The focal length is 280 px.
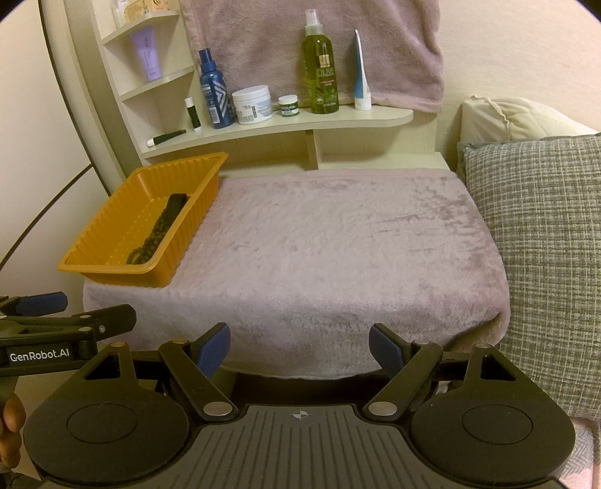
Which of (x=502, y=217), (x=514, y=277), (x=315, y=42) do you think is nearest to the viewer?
(x=514, y=277)

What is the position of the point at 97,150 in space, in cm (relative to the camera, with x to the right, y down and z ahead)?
(-48.1, -26.3, 49.9)

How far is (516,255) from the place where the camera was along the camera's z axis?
256 mm

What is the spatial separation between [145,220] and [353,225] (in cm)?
35.4

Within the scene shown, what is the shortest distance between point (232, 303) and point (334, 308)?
0.11 m

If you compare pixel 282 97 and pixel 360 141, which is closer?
pixel 282 97

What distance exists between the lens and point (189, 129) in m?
0.48

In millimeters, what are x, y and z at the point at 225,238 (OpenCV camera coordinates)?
(-100, -30, 368)

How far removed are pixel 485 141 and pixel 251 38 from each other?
0.43 m

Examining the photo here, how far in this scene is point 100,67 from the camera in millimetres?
382

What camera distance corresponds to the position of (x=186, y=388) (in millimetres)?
61

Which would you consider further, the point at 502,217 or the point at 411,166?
the point at 411,166

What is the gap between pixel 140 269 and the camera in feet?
0.88

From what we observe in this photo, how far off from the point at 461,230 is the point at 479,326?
4.92 inches

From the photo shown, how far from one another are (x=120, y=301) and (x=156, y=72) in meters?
0.39

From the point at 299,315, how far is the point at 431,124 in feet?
1.34

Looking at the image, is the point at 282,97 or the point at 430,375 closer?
the point at 430,375

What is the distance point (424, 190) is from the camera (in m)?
0.38

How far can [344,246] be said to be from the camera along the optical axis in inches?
12.73

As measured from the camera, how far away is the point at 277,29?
33.2 centimetres

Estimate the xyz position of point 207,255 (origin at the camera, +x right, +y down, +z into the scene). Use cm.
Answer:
(-12.0, -0.6, 35.0)

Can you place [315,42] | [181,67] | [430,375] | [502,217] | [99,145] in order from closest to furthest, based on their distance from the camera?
1. [430,375]
2. [502,217]
3. [315,42]
4. [181,67]
5. [99,145]

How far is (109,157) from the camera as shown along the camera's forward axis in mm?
518
